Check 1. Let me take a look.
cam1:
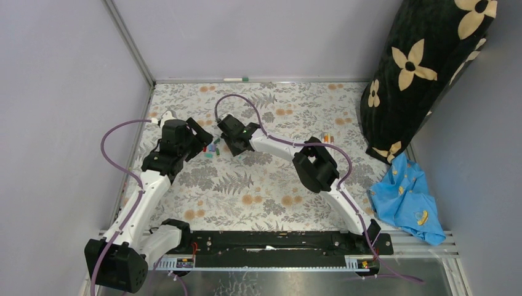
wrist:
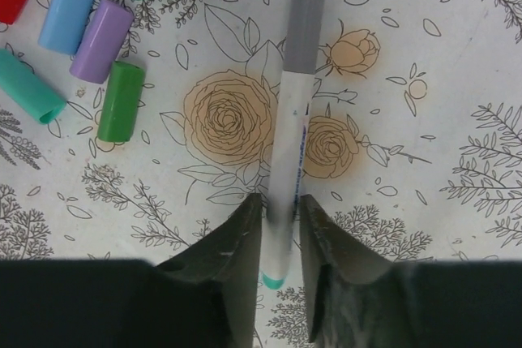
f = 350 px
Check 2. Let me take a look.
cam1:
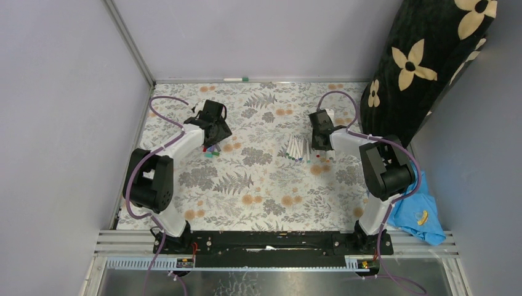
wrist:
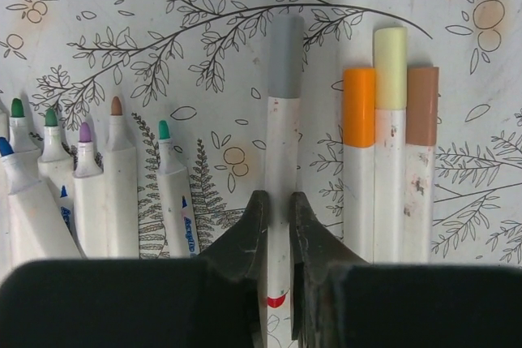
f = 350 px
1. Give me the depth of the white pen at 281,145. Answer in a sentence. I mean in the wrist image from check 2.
It's about 138 mm away.
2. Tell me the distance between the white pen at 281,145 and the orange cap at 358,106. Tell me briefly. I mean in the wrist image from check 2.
About 33 mm apart.
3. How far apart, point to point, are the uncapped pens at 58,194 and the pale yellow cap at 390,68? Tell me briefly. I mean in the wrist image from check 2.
About 139 mm, straight-line.
